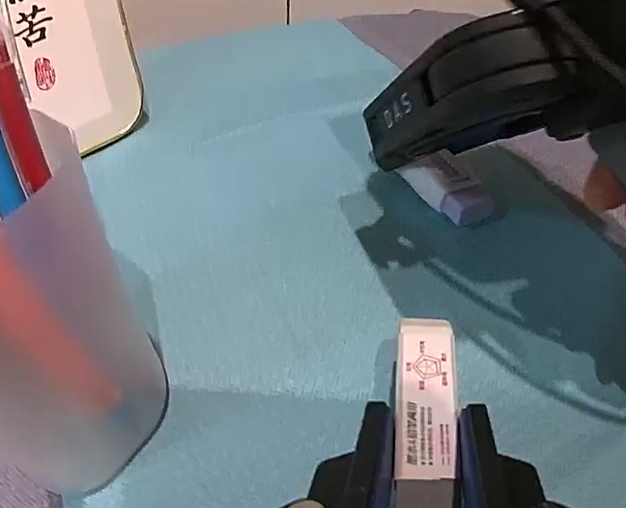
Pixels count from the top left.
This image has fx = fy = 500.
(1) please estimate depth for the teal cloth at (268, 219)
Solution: The distance from the camera to the teal cloth at (268, 219) is 0.226 m.
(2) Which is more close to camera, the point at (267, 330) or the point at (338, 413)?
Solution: Of the point at (267, 330) and the point at (338, 413), the one in front from the camera's view is the point at (338, 413).
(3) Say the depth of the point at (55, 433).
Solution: The depth of the point at (55, 433) is 0.117 m.
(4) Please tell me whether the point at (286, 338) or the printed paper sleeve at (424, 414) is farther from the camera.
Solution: In terms of distance to the camera, between the point at (286, 338) and the printed paper sleeve at (424, 414) the larger belongs to the point at (286, 338).
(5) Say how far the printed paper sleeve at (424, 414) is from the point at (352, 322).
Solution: Taking depth into account, the printed paper sleeve at (424, 414) and the point at (352, 322) are 0.069 m apart.
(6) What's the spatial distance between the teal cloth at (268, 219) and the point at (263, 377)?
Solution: The point at (263, 377) lies at a distance from the teal cloth at (268, 219) of about 0.082 m.
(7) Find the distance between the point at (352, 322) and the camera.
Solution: As far as I can tell, the point at (352, 322) is 0.182 m from the camera.
